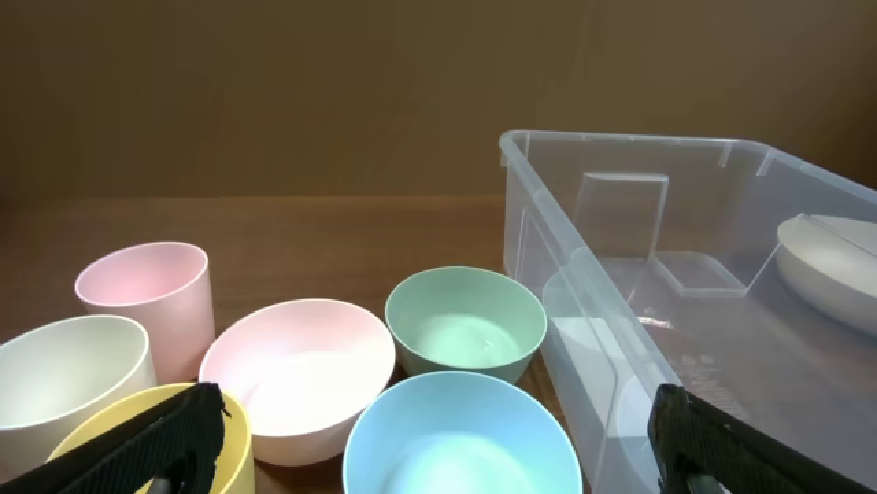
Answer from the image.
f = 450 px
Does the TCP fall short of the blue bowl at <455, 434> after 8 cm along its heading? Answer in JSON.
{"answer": true}
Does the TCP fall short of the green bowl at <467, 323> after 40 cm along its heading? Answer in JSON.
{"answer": false}
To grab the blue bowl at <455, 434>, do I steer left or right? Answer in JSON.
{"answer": "right"}
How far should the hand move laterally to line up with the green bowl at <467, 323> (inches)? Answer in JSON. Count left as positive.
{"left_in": -1.0}
